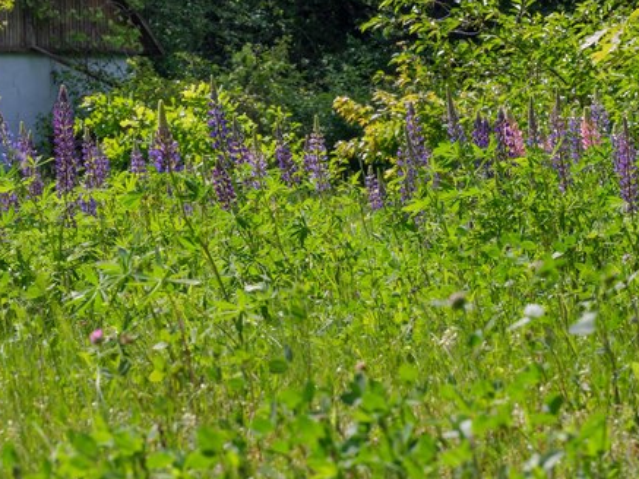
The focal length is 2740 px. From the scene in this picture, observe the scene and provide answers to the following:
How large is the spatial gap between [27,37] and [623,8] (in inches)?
1582

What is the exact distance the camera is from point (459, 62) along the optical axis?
958 inches

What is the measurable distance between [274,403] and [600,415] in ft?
2.70

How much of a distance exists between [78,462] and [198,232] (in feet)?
17.3

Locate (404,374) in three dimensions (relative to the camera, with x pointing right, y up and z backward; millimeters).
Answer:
(172, -274, -5563)

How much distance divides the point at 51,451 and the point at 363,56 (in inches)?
2275

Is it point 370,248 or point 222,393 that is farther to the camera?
point 370,248

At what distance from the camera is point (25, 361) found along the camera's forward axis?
9213mm

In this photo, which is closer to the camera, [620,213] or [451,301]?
[451,301]

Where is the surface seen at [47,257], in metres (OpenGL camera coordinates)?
(-1.16, -0.08, -11.65)

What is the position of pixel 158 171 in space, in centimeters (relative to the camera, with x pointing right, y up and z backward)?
(-85, 36, -1449)

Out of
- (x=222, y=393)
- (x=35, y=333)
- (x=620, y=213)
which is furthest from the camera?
(x=620, y=213)

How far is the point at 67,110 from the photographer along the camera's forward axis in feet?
49.9

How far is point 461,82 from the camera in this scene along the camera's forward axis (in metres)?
25.6

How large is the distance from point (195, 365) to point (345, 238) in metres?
3.19

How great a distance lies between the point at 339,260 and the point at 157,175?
0.99 metres

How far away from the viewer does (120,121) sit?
71.7 ft

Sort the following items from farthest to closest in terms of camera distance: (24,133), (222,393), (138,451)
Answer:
(24,133), (222,393), (138,451)

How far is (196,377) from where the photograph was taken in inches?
325

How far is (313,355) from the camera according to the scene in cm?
925

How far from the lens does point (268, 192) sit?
12.3 metres

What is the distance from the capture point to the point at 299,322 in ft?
28.6

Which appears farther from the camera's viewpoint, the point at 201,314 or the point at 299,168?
the point at 299,168
